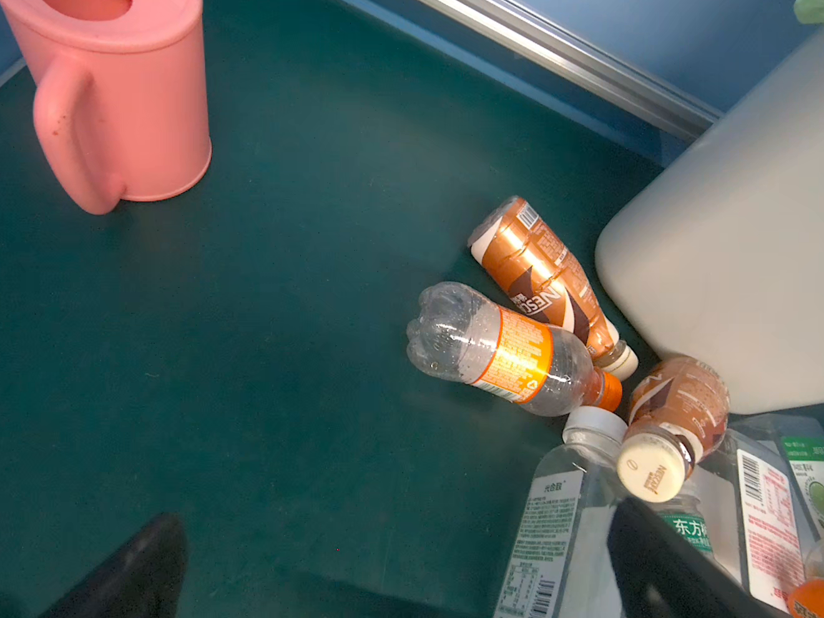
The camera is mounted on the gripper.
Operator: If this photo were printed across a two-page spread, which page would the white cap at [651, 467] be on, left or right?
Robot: right
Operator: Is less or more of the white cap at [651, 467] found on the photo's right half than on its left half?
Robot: more
